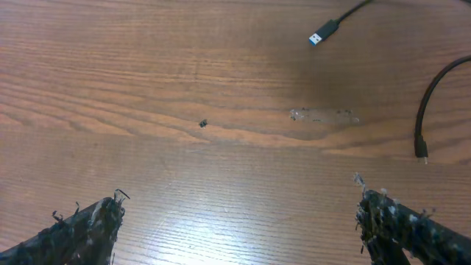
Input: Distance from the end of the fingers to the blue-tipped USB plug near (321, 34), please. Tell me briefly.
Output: Distance is 0.278 m.
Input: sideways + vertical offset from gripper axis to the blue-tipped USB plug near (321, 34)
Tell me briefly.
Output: The gripper should go 0.109 m right and 0.057 m up.
